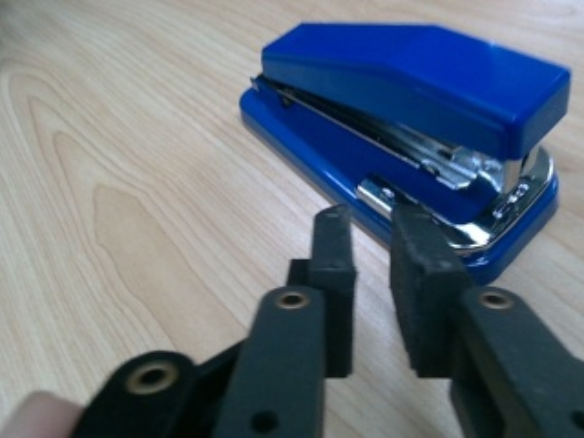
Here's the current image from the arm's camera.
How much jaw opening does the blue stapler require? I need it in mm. about 65 millimeters
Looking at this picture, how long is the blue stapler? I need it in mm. about 118 millimeters
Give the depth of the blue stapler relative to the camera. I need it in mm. about 95 millimeters
